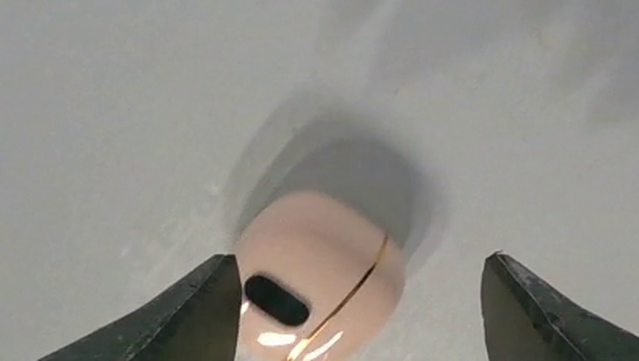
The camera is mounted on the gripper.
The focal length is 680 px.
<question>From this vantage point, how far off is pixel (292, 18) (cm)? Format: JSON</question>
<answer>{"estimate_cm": 16.4}</answer>
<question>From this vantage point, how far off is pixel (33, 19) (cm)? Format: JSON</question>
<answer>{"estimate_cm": 18.0}</answer>
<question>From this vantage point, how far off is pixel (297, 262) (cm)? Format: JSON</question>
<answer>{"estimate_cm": 17.2}</answer>
